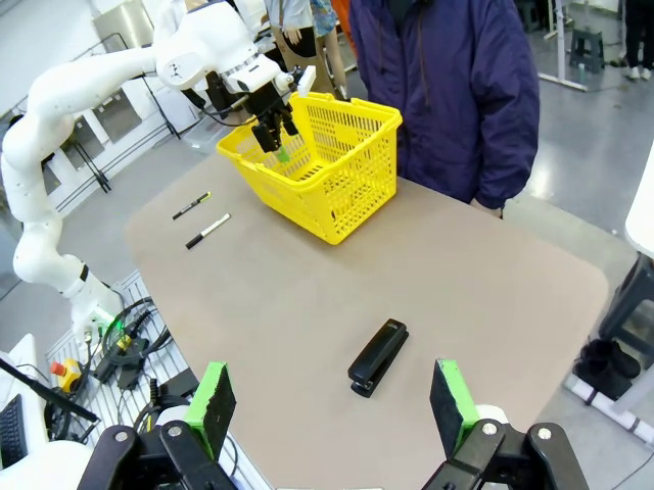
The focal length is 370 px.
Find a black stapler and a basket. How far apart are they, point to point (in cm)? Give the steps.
Black stapler: at (366, 372), depth ≈ 49.1 cm
Basket: at (332, 174), depth ≈ 58.5 cm
Offset in the image plane ≈ 29.3 cm
Depth offset = 58.5 - 49.1 = 9.4 cm
Straight-line distance = √(offset in the image plane² + depth offset²) = √(29.3² + 9.4²) = 30.8 cm
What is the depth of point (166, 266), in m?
0.86
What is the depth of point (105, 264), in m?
2.61
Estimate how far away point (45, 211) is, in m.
0.76
